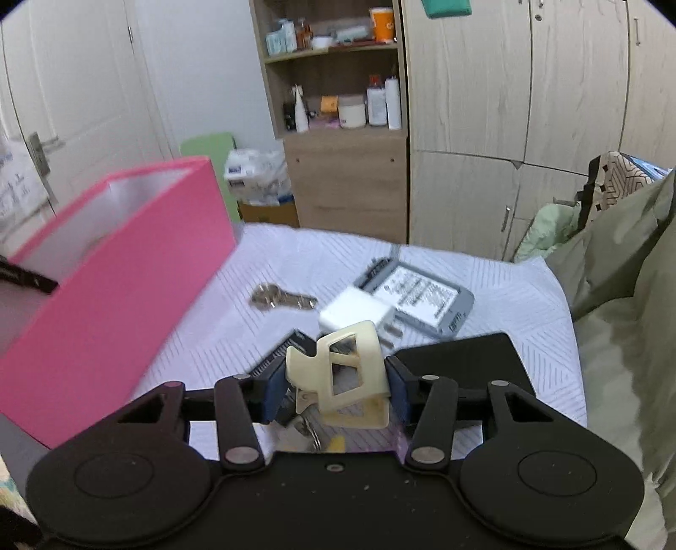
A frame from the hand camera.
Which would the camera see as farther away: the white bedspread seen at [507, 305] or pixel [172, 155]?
Pixel [172, 155], it's more distant.
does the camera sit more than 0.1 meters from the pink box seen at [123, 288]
Yes
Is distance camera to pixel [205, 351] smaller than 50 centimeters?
Yes
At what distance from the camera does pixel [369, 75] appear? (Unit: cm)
It's about 101 centimeters away.
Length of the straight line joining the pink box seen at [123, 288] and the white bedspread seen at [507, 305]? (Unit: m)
I get 0.31 meters.
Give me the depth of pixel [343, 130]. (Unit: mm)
Its depth is about 1018 millimeters.
